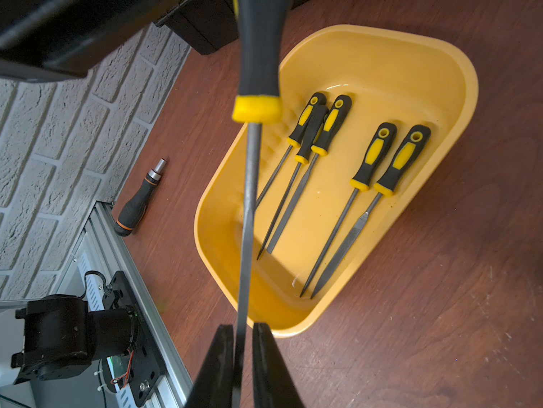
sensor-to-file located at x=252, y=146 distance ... 62 mm.
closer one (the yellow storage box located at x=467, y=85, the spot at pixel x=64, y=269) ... The yellow storage box located at x=467, y=85.
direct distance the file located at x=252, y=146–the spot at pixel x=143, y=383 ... 399 mm.
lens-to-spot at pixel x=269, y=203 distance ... 290 mm.
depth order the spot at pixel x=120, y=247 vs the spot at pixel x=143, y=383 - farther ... The spot at pixel x=120, y=247.
